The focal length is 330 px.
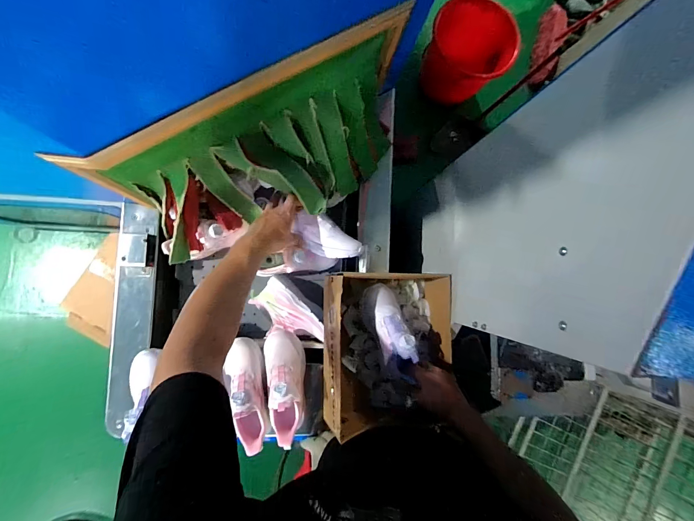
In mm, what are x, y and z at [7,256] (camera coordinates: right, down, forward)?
(-1387, -15, 1339)

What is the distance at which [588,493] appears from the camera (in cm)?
123.7

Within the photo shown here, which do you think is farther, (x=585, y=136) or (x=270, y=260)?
(x=270, y=260)

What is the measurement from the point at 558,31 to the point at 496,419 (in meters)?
1.796

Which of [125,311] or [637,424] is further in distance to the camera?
[637,424]

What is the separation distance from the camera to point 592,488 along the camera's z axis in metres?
1.235

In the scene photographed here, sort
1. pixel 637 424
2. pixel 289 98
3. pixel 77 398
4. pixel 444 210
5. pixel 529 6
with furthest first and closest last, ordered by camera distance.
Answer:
pixel 529 6 → pixel 77 398 → pixel 637 424 → pixel 444 210 → pixel 289 98

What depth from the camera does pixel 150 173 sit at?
0.559m

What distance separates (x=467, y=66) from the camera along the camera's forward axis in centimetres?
155.6

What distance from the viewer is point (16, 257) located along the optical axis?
1.343 metres

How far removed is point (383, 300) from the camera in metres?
0.681

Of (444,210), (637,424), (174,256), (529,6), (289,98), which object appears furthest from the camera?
(529,6)

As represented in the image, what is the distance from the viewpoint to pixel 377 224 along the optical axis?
791mm

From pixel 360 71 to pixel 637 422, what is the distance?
5.415 feet

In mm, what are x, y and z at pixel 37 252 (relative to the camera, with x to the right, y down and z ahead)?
(-1266, -32, 1338)

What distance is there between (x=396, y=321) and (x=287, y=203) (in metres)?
0.323

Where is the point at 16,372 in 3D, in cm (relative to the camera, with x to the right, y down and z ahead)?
(-143.8, 48.6, 142.6)

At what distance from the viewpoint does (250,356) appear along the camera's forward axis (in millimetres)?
688

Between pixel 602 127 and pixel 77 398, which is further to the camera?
pixel 77 398

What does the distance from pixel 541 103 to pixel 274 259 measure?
0.540 meters

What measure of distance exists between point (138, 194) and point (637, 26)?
0.731 m

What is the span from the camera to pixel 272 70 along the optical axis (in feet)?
1.707

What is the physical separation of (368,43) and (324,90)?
0.109 meters
